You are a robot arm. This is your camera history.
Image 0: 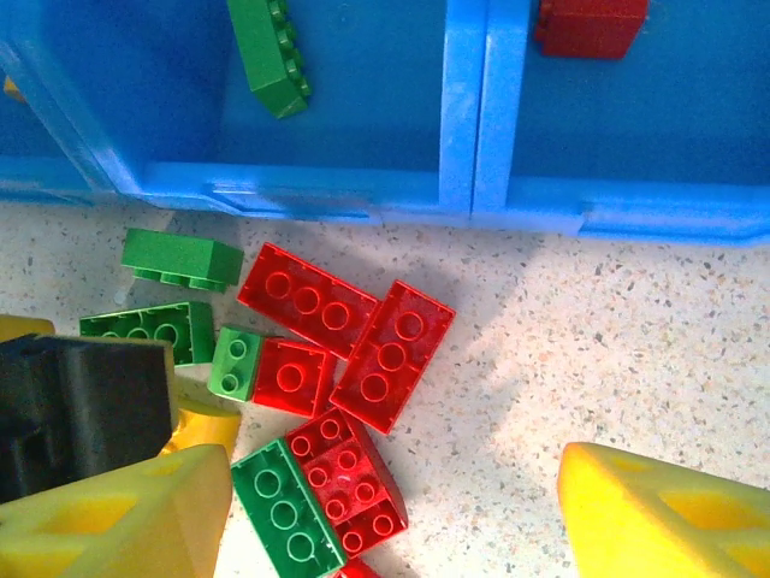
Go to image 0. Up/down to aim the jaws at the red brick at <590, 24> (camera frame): Up.
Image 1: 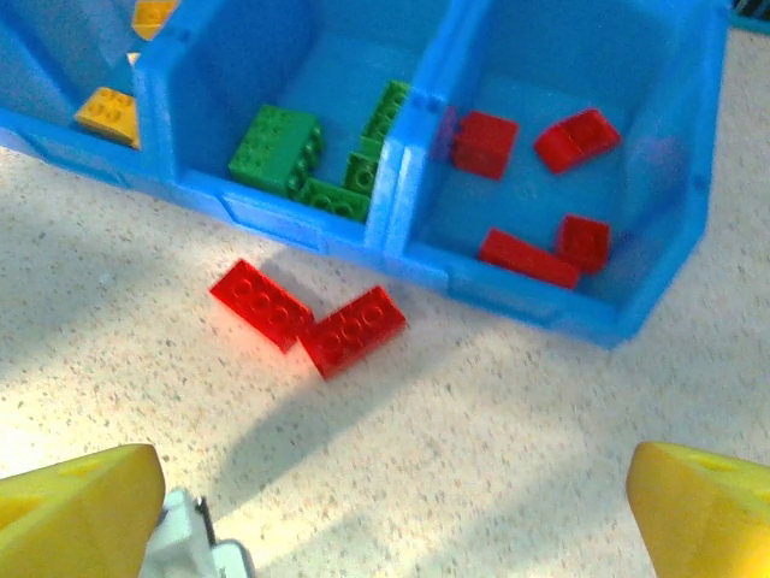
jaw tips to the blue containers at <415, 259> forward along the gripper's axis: 192 millimetres.
